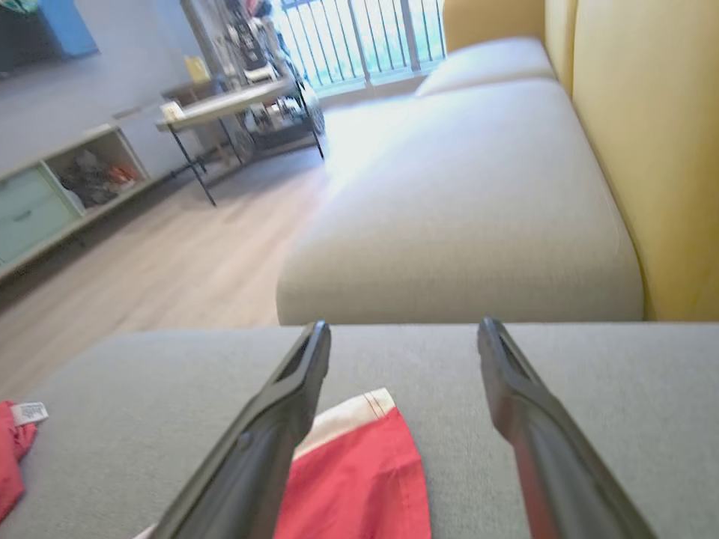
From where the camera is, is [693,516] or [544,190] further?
[544,190]

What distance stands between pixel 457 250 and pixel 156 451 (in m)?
0.420

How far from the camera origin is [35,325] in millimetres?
1536

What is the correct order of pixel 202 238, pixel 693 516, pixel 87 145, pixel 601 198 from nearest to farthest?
pixel 693 516, pixel 601 198, pixel 202 238, pixel 87 145

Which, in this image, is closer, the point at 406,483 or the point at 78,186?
the point at 406,483

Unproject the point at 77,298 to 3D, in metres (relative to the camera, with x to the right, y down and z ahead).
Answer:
(-1.152, 0.118, 1.614)

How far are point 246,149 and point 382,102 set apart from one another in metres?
1.062

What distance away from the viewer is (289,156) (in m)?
2.341

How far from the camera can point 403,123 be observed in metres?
1.064

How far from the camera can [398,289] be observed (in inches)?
21.62

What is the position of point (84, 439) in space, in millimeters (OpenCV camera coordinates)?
(-281, 175, 400)

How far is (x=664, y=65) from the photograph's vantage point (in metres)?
0.376

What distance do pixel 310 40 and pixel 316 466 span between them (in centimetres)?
347.3

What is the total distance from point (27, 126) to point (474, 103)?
2195 mm

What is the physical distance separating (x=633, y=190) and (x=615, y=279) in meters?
0.138

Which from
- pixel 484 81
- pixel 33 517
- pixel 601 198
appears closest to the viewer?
pixel 33 517

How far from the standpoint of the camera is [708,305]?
13.55 inches

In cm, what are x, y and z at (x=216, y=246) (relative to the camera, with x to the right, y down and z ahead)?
(-58.4, -9.5, 159.2)

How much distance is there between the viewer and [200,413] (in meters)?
0.379

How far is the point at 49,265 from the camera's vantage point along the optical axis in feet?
6.750

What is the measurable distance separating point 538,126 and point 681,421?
2.354 ft

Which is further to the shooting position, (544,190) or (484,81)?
(484,81)

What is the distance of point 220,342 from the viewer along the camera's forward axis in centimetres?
47.4
